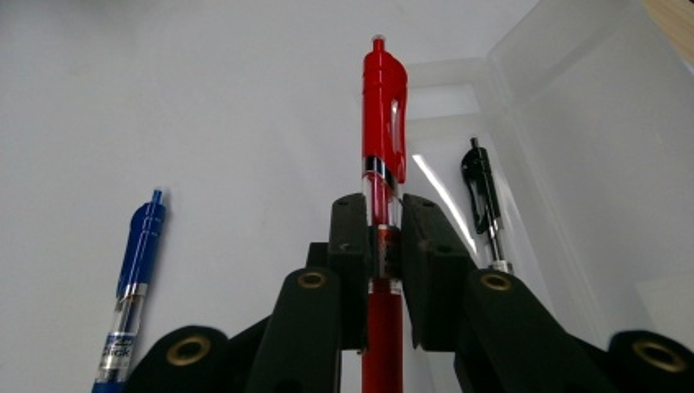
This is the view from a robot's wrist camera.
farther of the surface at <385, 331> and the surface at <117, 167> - The surface at <117, 167>
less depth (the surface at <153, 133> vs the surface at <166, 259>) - The surface at <166, 259>
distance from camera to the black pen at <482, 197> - 19 cm
